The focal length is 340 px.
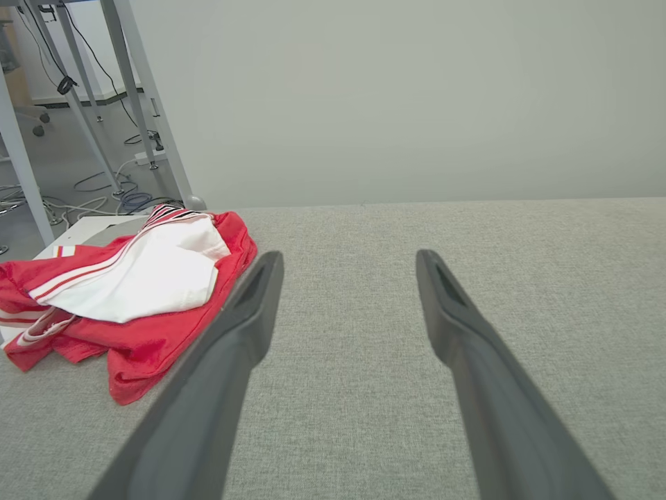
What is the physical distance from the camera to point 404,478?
19.8 cm

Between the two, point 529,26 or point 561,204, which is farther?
point 529,26

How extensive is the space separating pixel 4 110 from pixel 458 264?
43.15 inches

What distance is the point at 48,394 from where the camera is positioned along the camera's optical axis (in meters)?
0.255

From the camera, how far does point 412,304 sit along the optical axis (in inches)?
11.65

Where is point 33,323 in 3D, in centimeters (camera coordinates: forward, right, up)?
(27.6, -24.8, -6.1)

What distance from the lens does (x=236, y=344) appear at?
0.075m

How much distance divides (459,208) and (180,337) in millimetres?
355

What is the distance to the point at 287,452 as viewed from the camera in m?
0.213

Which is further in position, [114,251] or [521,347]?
[114,251]

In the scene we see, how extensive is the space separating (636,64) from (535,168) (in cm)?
21.1

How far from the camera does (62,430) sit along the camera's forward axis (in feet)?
0.762

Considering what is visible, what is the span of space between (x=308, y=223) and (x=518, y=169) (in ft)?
1.475

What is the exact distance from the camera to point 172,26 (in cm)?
54.2

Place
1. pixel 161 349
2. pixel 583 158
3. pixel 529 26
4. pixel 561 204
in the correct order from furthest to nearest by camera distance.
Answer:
pixel 583 158, pixel 529 26, pixel 561 204, pixel 161 349

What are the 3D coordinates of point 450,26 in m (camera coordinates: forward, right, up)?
(0.499, 0.180, 0.343)

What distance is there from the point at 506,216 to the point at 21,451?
499mm

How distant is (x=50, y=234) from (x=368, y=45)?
101.9 cm

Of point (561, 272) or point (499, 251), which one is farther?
point (499, 251)

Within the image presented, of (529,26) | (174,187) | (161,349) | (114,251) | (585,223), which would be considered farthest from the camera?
(174,187)

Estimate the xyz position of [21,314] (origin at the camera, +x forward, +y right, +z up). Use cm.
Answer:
(26.7, -25.0, -5.2)

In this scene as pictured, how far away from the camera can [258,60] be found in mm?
562

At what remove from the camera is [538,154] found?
60.6 cm
